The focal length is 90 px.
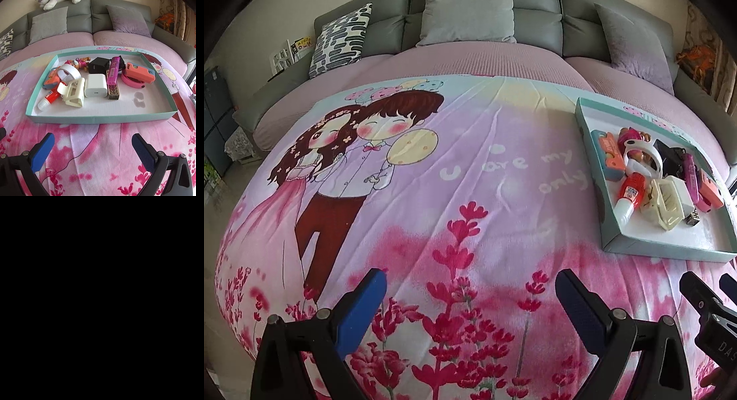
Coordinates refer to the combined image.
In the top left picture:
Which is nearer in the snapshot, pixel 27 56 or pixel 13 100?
pixel 13 100

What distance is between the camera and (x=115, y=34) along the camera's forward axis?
0.542 m

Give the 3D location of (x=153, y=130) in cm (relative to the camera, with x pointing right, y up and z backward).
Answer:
(10.3, -5.6, -14.0)

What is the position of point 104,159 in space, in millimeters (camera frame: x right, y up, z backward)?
(11, -90, -115)

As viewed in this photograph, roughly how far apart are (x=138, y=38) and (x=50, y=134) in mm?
784

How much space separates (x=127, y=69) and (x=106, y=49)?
21.6cm

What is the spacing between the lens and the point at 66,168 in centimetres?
10.1

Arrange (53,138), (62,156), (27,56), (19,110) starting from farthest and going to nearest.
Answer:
(27,56)
(19,110)
(62,156)
(53,138)

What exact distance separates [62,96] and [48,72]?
0.112m

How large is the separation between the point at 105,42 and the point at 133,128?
50.0 cm

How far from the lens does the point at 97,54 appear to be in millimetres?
280

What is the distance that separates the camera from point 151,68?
0.223 meters

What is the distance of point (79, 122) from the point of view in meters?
0.143

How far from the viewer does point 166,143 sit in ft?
0.395

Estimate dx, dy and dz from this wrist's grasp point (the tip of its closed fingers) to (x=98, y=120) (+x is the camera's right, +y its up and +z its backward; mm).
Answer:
(7, 15, -13)

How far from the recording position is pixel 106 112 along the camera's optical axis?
164mm

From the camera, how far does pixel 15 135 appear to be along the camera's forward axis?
125mm

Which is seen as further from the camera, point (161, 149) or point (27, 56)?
point (27, 56)

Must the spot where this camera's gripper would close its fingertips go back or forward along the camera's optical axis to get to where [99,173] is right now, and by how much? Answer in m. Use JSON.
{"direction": "back", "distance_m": 0.025}

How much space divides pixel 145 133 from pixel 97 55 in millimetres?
259

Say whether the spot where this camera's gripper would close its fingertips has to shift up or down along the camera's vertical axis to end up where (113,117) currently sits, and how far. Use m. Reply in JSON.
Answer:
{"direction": "up", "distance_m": 0.021}

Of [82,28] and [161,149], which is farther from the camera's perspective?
[82,28]

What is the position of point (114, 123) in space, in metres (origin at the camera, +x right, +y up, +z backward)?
(0.028, -0.042, -0.150)

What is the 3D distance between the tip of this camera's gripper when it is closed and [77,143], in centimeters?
3.4

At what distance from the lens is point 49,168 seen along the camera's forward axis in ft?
0.318

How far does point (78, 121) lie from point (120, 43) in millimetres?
498

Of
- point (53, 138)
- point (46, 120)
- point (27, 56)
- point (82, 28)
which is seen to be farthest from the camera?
point (82, 28)
